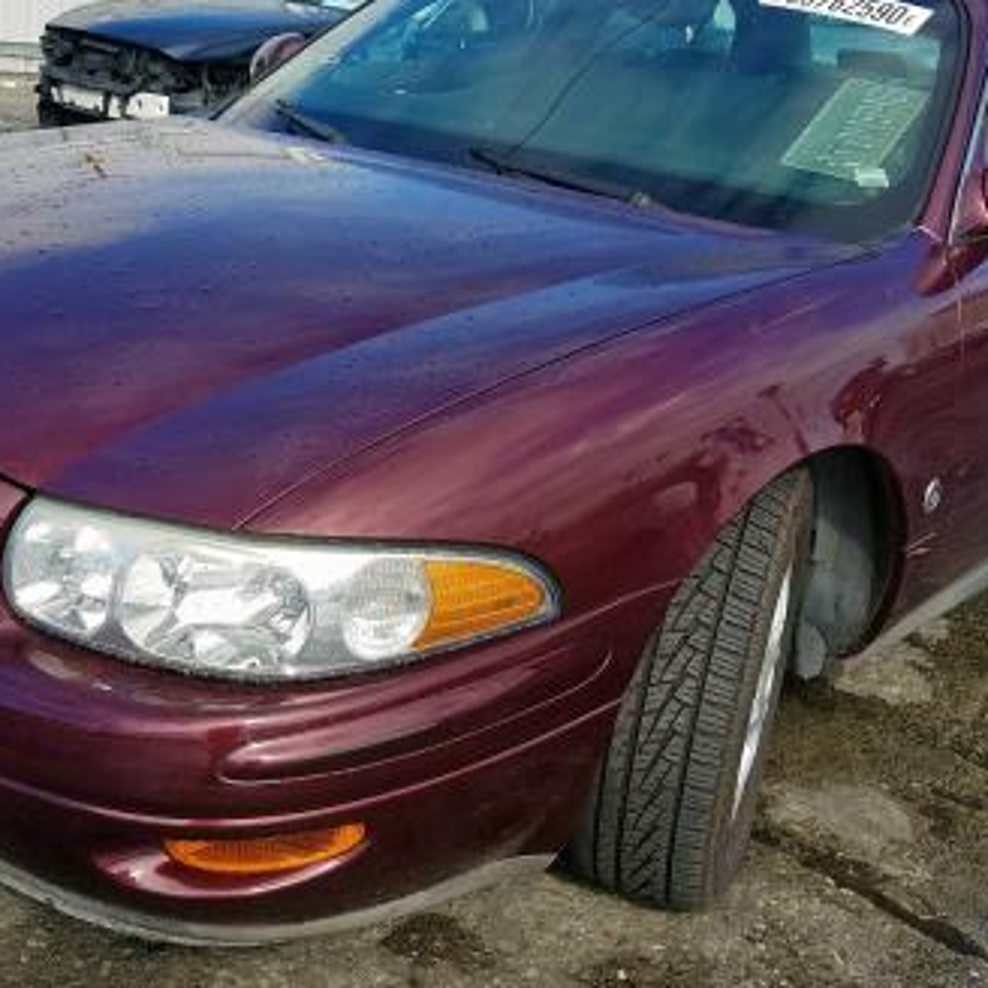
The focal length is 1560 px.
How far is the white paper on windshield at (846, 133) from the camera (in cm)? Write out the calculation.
Endpoints: (780, 163), (929, 91)
Actual size ≈ 29.9 cm
Size in the image = √((929 - 780)² + (163 - 91)²) = 165 px
Distance from the camera = focal length × actual size / size in the image = 1560 × 29.9 / 165 = 282.7 cm
